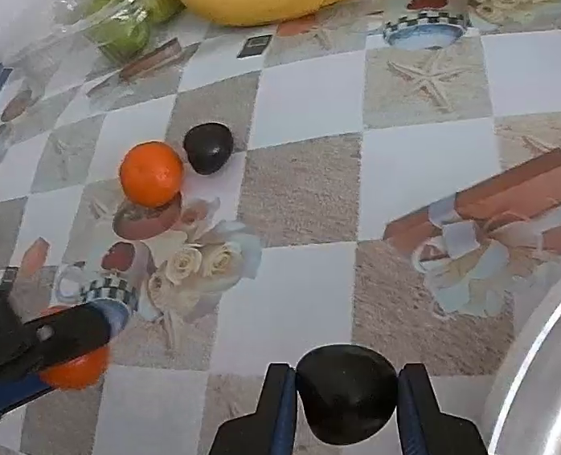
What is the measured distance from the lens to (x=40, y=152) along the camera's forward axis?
0.379m

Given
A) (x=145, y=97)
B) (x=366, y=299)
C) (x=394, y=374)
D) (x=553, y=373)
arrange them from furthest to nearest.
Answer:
(x=145, y=97)
(x=366, y=299)
(x=553, y=373)
(x=394, y=374)

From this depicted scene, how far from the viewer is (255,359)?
213mm

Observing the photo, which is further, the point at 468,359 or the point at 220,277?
the point at 220,277

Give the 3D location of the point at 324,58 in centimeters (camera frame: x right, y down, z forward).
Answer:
(2.5, -10.2, 28.5)

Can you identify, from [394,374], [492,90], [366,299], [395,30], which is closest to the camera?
[394,374]

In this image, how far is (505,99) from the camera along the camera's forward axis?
22.0 centimetres

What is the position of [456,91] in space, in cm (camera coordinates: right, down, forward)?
(8.9, -7.1, 23.4)

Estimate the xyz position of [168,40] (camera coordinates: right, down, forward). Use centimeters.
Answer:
(-9.6, -15.6, 38.4)

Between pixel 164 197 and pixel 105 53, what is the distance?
0.201m

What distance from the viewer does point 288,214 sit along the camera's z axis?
242 mm

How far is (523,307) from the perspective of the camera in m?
0.173

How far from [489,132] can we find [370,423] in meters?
0.160

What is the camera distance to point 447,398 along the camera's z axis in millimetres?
170

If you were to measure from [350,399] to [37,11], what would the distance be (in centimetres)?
53.2

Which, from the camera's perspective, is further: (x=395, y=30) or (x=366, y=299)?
(x=395, y=30)

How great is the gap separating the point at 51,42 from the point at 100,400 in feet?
0.973

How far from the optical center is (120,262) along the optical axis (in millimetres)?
279

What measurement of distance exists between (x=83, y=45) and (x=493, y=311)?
37.9cm

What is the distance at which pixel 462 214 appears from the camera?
203 mm

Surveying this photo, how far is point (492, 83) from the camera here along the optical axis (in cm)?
22.8

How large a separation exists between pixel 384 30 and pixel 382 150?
0.092m

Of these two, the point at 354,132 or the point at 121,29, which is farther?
the point at 121,29
